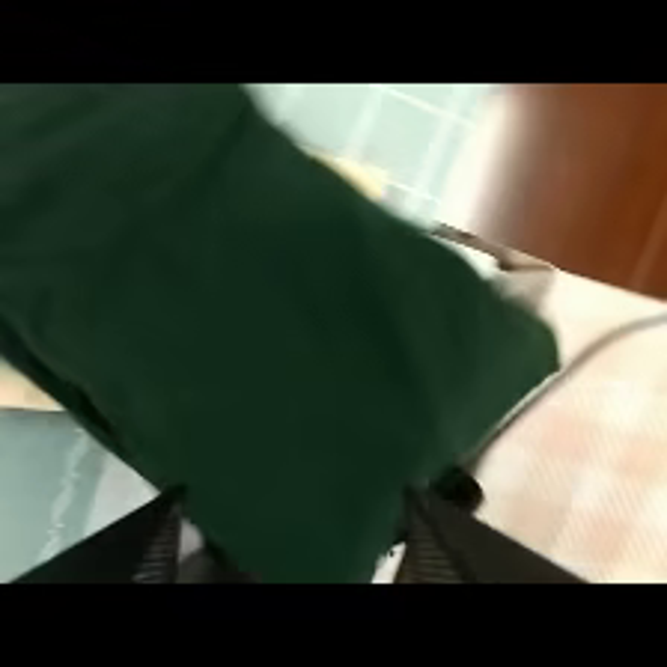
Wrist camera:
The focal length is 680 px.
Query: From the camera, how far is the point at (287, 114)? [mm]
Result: Roughly 453mm.
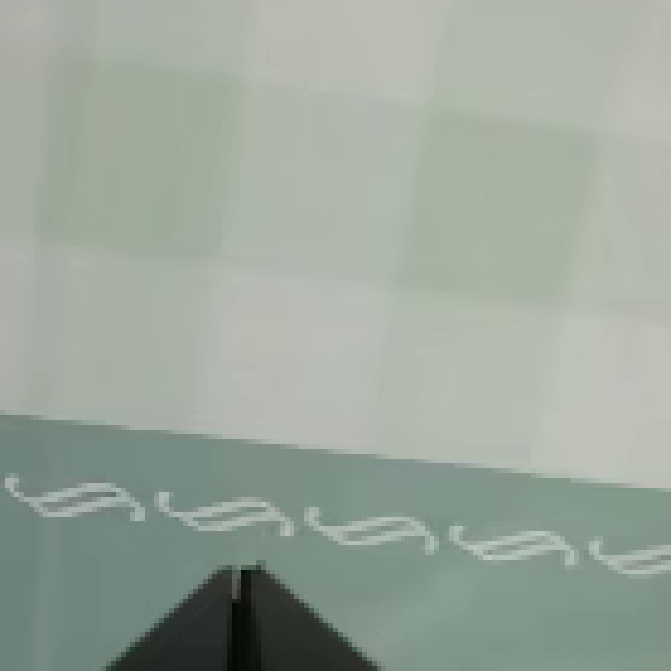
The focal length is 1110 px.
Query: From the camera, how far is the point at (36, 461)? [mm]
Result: Roughly 256mm.
